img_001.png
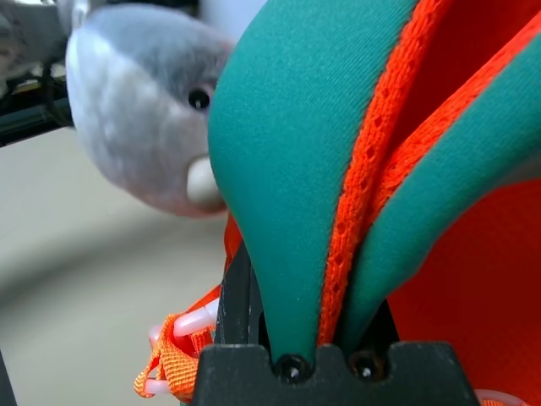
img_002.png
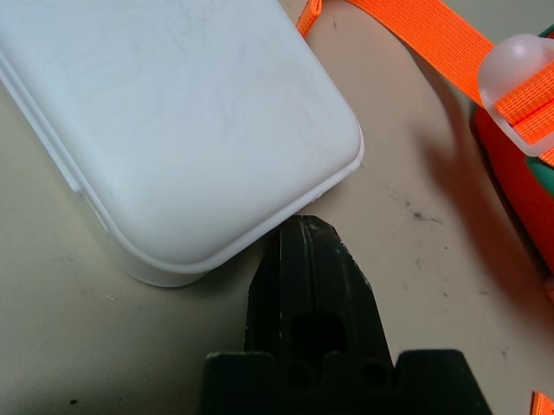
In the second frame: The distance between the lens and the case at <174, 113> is 9.3 centimeters.
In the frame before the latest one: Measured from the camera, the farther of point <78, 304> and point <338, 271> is point <78, 304>.
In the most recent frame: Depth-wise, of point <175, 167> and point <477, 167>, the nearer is point <175, 167>.
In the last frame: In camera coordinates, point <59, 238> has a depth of 10.0 centimeters.
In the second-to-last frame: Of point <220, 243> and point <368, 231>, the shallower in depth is point <368, 231>.
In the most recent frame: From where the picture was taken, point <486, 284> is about 17.3 centimeters away.
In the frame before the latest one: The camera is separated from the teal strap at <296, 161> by 6.5 centimeters.
